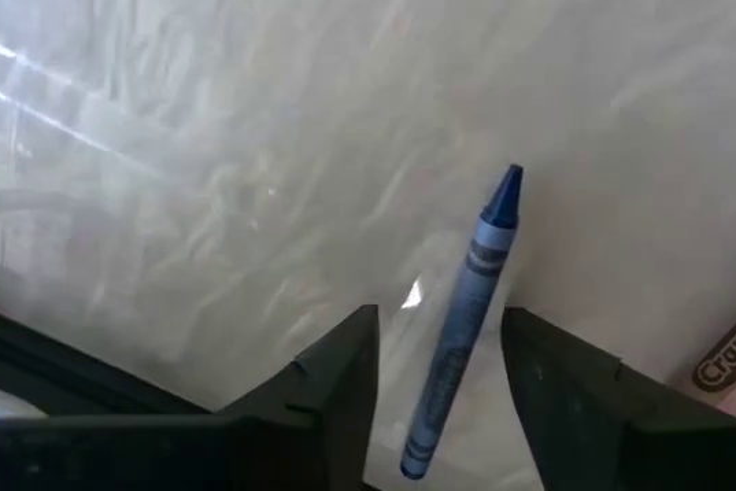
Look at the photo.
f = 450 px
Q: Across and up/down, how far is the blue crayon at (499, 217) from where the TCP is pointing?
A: Right: 1 cm, up: 3 cm
